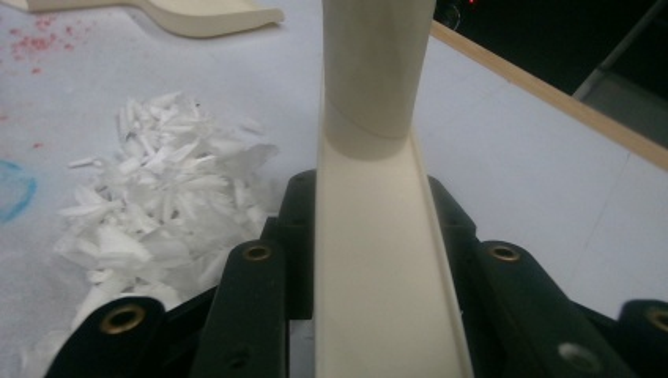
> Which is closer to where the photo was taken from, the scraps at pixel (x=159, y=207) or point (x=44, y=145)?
scraps at pixel (x=159, y=207)
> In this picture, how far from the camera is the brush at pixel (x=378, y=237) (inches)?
3.1
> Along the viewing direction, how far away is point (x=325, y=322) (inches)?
2.6
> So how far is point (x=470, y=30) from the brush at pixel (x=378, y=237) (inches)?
75.5
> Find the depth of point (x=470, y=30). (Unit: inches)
66.6
